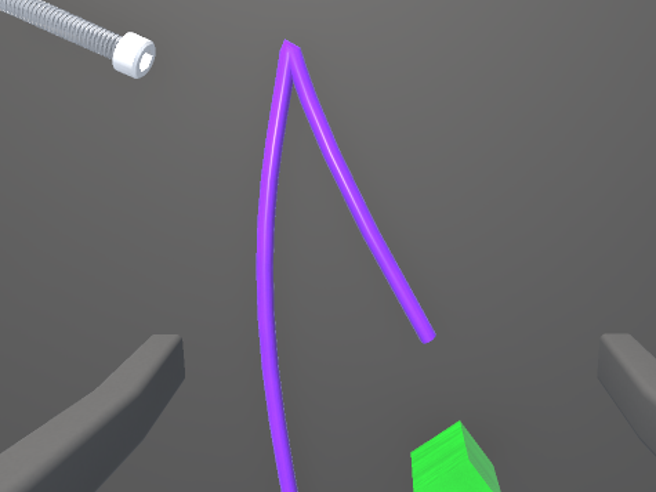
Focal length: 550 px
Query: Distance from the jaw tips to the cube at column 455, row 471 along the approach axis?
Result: 5.7 cm
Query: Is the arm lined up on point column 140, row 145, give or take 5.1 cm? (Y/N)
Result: N
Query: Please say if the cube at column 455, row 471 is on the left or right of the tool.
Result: right
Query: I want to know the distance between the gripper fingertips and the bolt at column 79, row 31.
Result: 16.3 cm
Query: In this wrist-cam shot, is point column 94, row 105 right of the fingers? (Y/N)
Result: N
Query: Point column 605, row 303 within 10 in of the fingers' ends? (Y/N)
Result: Y
